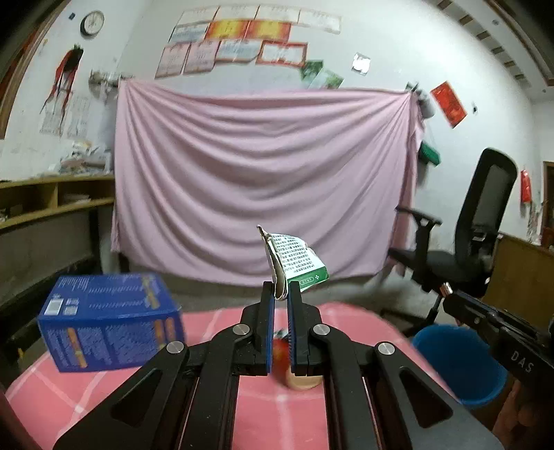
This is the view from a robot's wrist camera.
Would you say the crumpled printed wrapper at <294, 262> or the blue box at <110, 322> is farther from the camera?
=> The blue box.
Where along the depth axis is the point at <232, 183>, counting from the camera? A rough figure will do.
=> 40 in.
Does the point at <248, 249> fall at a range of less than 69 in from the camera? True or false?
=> True.
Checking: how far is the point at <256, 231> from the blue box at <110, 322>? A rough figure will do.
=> 36 in.
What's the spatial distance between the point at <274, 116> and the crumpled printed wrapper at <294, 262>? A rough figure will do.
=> 39 in.
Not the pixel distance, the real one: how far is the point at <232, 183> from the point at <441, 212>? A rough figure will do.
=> 52 in.
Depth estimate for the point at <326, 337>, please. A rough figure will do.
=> 3 in.
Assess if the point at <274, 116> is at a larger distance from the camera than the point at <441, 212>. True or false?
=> False.
